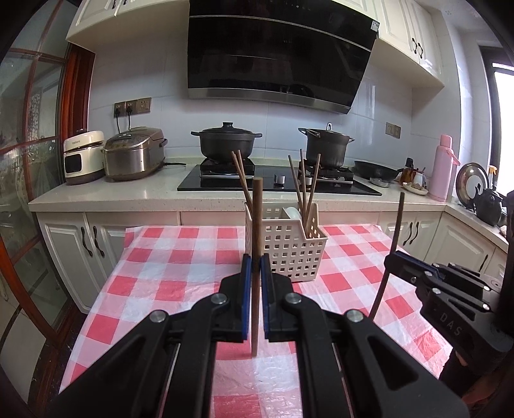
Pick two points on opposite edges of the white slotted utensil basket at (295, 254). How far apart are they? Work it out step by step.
True size ≈ 15.6 cm
Edge pixels: (294, 203), (294, 281)
Size in pixels = 281 − 203 = 78 px
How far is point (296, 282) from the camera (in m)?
0.383
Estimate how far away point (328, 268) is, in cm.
42.7
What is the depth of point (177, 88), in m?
0.885
